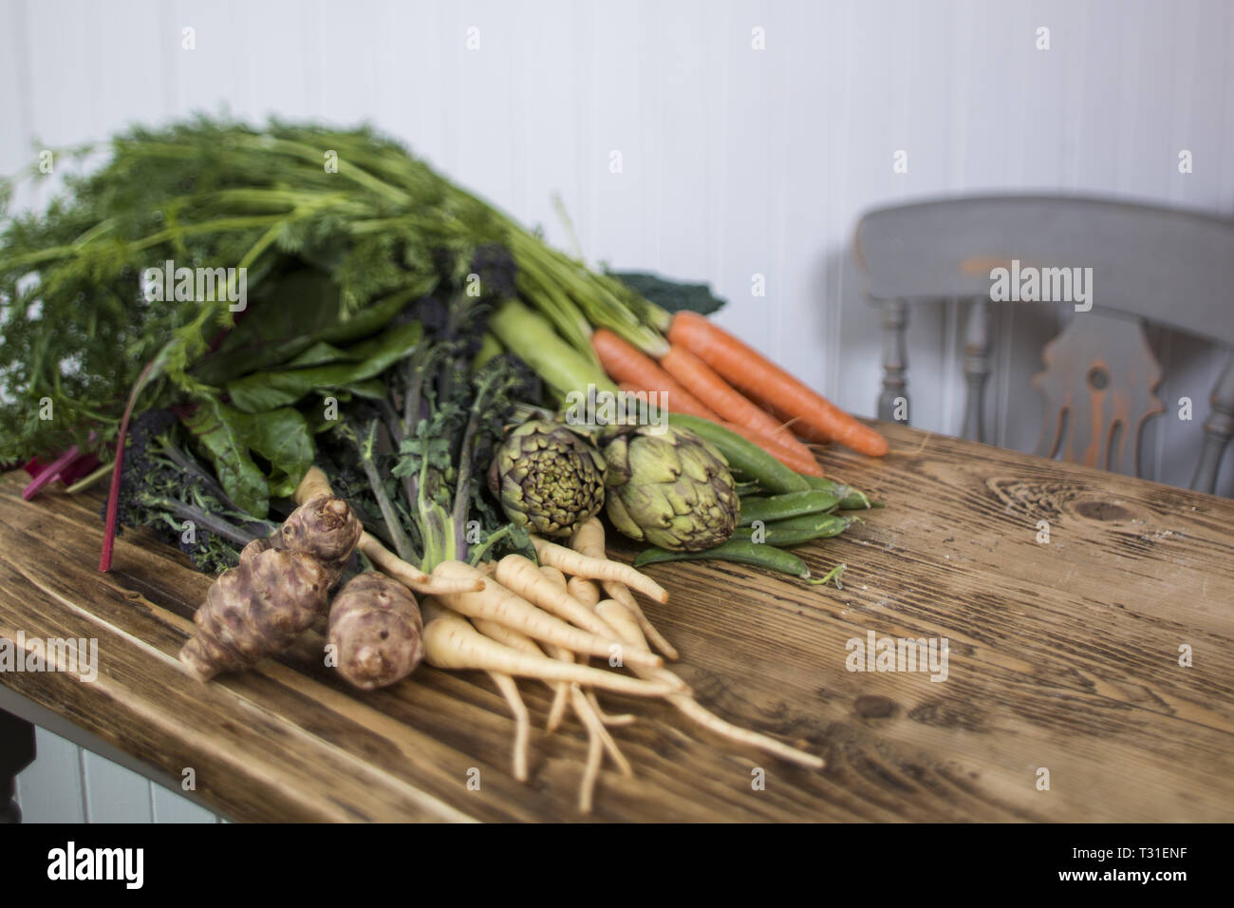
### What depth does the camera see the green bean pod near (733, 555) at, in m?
Approximately 0.843 metres.

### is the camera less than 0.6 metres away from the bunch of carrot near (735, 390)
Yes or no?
no

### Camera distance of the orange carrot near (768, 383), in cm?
Maybe 108.1 centimetres.

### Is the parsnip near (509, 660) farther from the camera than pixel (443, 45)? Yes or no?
no

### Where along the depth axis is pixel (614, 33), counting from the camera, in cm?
Depth: 145.0 centimetres.

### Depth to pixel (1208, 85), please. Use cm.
That's 143.2 centimetres.

